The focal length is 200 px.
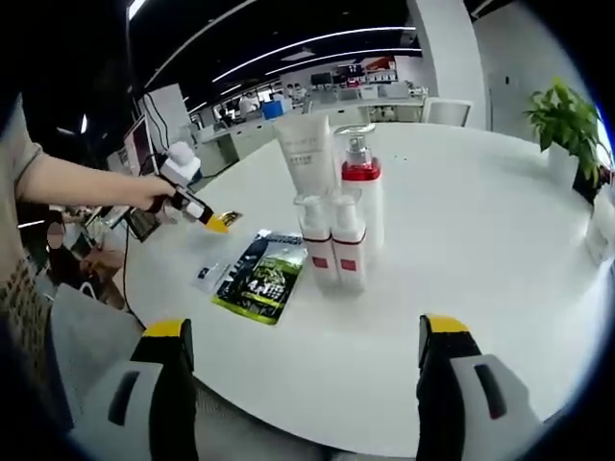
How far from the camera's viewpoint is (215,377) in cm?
16.9

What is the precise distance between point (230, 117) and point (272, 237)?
5104mm

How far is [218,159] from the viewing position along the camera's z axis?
3.56 metres

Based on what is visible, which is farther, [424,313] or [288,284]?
[288,284]

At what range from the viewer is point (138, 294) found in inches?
12.37

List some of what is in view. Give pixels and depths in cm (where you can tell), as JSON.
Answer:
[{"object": "small white packet", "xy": [207, 278], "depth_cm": 31.0}, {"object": "white tube", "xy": [307, 162], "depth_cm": 20.0}, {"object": "red-collared pump bottle", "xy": [364, 196]}]

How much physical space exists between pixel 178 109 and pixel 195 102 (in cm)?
100.3

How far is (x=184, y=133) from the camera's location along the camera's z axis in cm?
324.9

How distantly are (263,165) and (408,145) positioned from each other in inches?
20.72

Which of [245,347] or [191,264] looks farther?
[191,264]

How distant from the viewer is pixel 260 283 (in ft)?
0.89

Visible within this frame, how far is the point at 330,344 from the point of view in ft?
0.60

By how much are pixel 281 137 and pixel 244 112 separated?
4757mm

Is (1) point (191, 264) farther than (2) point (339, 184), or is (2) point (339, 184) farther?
(1) point (191, 264)

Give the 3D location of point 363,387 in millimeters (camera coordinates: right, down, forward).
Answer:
(54, 144, 138)

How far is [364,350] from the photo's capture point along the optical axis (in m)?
0.17

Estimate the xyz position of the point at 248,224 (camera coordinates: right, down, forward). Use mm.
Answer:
(-118, -13, 412)

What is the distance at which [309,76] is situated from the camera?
4.23 m
